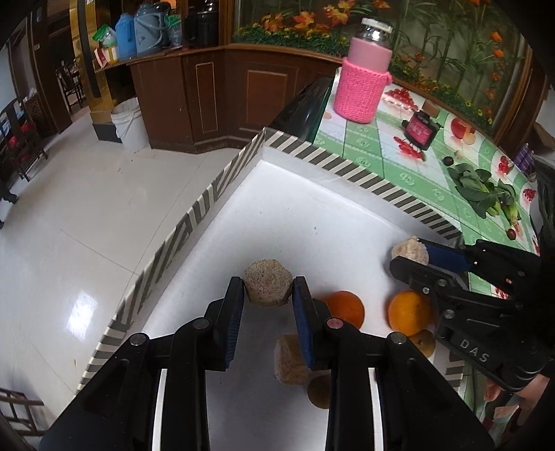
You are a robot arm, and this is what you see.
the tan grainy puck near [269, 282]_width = 26 mm
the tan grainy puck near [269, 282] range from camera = 114 mm
